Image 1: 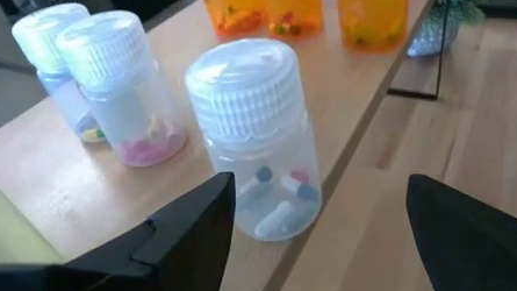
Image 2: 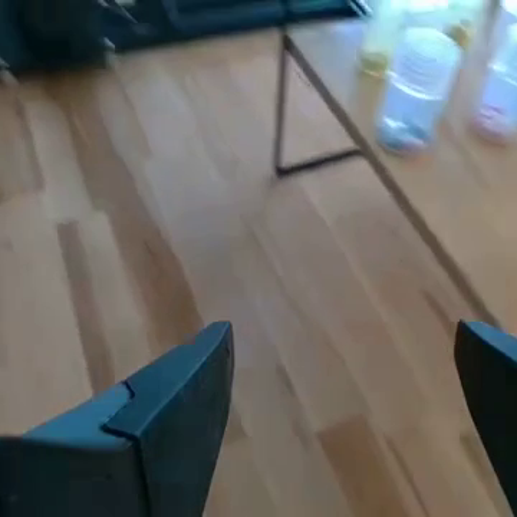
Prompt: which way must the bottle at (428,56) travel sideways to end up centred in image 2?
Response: Left.

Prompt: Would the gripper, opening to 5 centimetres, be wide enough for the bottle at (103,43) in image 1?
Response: Yes.

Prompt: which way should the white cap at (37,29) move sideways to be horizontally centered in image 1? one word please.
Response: Right.

